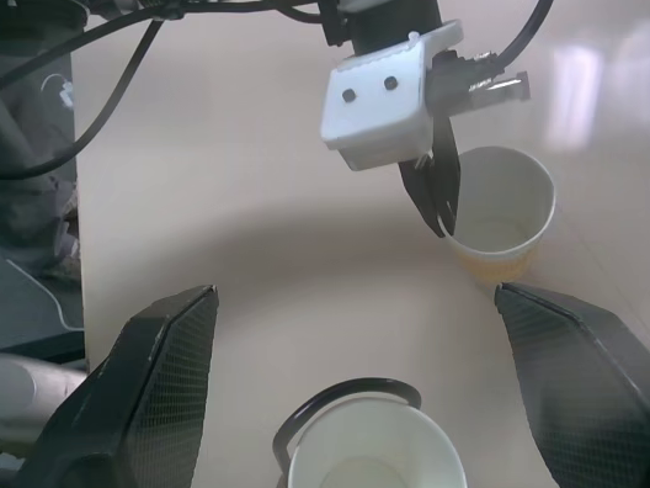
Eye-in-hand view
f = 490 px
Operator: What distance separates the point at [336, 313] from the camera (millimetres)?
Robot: 372 mm
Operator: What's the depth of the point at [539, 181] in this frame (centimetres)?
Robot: 32.9 cm
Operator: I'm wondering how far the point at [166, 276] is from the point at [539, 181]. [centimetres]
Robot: 28.6 cm
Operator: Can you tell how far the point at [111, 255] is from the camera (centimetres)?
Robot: 39.8 cm
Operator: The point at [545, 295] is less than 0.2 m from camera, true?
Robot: Yes
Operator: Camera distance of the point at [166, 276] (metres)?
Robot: 0.389 m
